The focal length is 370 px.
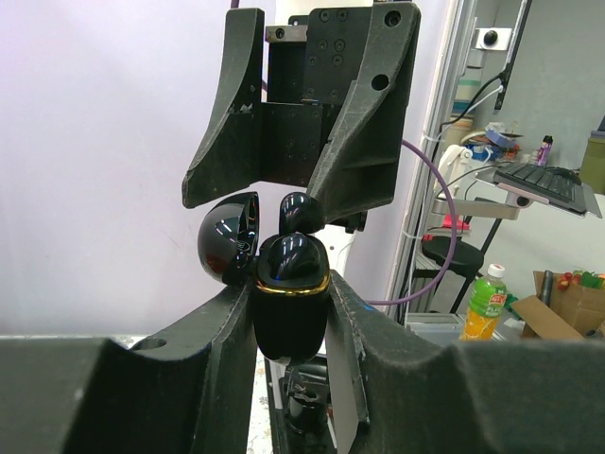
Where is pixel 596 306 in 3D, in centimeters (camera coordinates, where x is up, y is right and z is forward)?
(-36.2, 142.9, 173.3)

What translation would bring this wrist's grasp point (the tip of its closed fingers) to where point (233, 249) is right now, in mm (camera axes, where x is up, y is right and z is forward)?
(12, -18, -32)

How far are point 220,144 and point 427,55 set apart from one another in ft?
2.126

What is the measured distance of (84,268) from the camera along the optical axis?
742 millimetres

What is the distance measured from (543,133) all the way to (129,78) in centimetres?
305.8

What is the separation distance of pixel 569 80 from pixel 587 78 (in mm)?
125

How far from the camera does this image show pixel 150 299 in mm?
787

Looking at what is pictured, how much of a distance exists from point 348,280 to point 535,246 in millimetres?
2096

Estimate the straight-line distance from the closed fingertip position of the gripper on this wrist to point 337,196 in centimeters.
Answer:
4.7

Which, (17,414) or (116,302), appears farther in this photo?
(116,302)

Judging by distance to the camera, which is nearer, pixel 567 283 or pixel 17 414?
pixel 17 414

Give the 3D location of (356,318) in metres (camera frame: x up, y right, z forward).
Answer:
(-0.022, 0.015, 0.092)

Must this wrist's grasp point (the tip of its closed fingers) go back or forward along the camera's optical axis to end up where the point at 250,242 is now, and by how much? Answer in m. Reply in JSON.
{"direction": "back", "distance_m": 0.023}

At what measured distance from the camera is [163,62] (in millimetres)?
634

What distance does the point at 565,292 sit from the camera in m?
1.868

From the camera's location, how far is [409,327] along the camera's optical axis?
0.887m

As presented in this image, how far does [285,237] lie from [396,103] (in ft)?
0.354

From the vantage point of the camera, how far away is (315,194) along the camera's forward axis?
153mm

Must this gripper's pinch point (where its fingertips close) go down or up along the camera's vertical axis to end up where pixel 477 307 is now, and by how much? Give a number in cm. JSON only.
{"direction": "down", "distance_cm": 14.0}

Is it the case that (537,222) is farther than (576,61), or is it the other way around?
(576,61)

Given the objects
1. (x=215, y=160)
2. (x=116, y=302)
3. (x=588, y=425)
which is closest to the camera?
(x=588, y=425)

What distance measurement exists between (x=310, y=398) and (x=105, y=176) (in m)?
0.533

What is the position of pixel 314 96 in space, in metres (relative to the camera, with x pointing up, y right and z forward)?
(0.078, 0.011, 0.216)

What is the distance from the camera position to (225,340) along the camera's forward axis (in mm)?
77

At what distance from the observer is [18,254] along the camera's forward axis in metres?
0.715

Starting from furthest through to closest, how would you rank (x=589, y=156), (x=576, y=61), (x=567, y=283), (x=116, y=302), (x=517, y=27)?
(x=576, y=61) → (x=589, y=156) → (x=567, y=283) → (x=116, y=302) → (x=517, y=27)

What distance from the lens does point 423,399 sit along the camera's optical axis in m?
0.041
